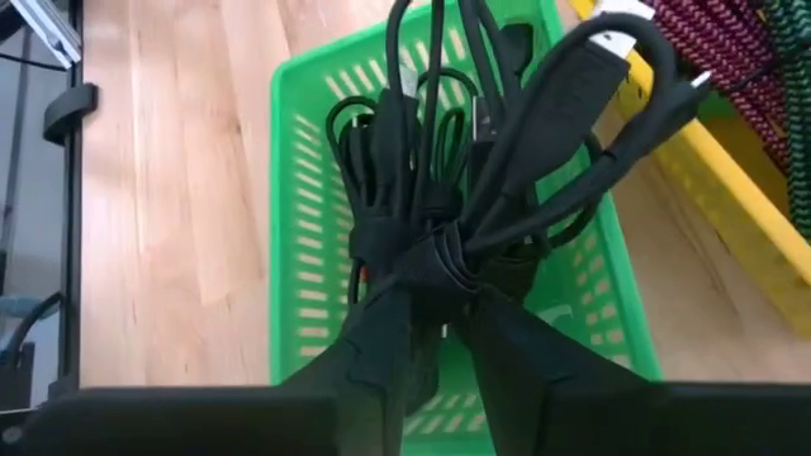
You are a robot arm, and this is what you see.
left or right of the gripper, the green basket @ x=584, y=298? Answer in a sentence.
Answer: The lateral correction needed for the green basket @ x=584, y=298 is to the right.
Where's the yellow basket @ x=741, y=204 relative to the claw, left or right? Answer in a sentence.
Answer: To reach the yellow basket @ x=741, y=204, the hand has to go right.
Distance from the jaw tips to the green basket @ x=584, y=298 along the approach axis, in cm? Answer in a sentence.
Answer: The remaining forward travel before the fingers are even with the green basket @ x=584, y=298 is 2.7 cm.
